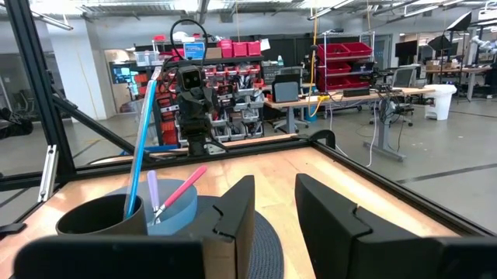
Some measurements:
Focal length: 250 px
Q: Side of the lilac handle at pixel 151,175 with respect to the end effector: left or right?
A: left
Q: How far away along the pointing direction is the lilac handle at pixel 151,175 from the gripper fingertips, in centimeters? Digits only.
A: 32.2
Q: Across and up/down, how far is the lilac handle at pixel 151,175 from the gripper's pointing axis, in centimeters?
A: 19.6 left, then 17.1 down
